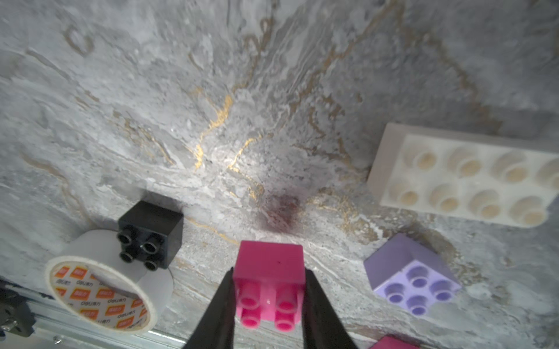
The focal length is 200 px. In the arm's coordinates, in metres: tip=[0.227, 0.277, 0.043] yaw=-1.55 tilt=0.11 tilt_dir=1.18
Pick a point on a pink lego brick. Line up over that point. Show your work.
Pink lego brick: at (269, 281)
Spot straight below the gripper: (272, 282)
Offset right in the image ≈ -0.001 m
Offset up in the image ≈ 0.010 m
Image right, in the arm's axes = (cos(yaw), sin(yaw)) = (cos(-1.55), sin(-1.55)) = (0.021, -1.000)
Image up, in the arm's axes = (-sin(yaw), cos(yaw)) = (1.000, 0.021)
Move = offset right × image right + offset up × image up = -0.001 × (0.021, -1.000) + 0.010 × (1.000, 0.021) = (0.010, 0.001) m
New position = tip + move = (0.227, 0.277) + (0.010, 0.001) = (0.237, 0.278) m
Length of the move = √(0.010² + 0.001²) = 0.010 m
Lined up before the move (within 0.02 m)? 0.010 < 0.02, so yes
